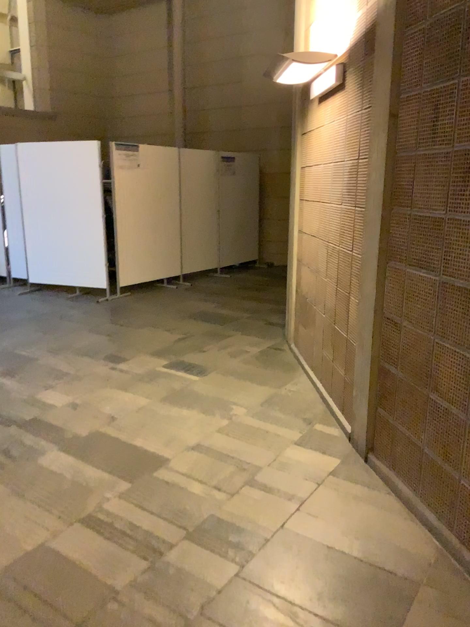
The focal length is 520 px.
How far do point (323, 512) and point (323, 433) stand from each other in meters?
0.76

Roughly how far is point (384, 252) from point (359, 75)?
954mm

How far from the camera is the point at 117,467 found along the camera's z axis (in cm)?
272

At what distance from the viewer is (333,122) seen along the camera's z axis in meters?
3.23

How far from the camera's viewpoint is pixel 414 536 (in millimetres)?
2193

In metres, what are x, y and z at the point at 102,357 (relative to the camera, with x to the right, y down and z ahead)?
(-1.11, 0.43, 4.41)

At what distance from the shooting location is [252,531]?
224cm

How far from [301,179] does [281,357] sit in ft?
4.90

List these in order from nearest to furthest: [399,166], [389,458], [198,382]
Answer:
[399,166] < [389,458] < [198,382]

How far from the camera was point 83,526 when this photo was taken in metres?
2.26

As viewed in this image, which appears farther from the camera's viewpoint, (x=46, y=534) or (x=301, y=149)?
(x=301, y=149)

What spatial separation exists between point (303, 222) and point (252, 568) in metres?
2.58

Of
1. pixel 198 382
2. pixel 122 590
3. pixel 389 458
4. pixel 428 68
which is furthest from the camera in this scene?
pixel 198 382

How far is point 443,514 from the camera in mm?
2135

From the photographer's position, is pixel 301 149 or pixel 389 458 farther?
pixel 301 149

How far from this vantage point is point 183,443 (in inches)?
117

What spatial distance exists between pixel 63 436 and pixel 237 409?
1.09 meters

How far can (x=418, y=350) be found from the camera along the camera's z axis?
2.26 m

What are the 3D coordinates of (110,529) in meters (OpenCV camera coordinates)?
(-0.53, 0.96, 2.24)

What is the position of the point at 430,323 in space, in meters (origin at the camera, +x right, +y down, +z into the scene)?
(0.82, 0.07, 2.16)

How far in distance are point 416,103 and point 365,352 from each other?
1.24m

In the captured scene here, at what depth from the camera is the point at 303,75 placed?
3.19 m

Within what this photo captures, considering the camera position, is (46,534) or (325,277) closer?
(46,534)
